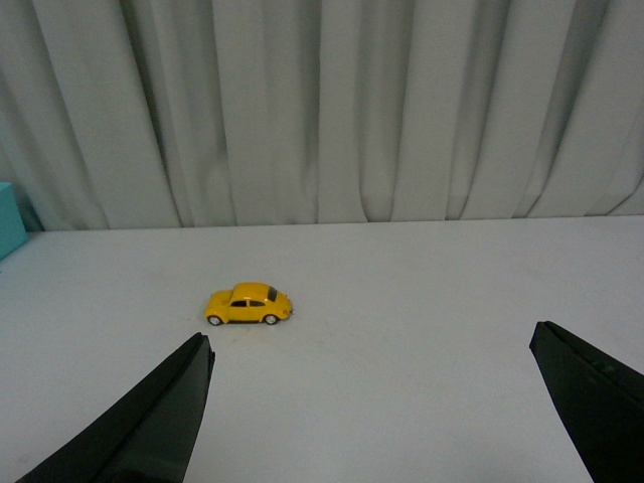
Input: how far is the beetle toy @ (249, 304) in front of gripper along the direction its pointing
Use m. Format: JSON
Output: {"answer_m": 0.284}
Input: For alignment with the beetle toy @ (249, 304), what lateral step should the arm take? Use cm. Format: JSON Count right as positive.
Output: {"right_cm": -9.2}
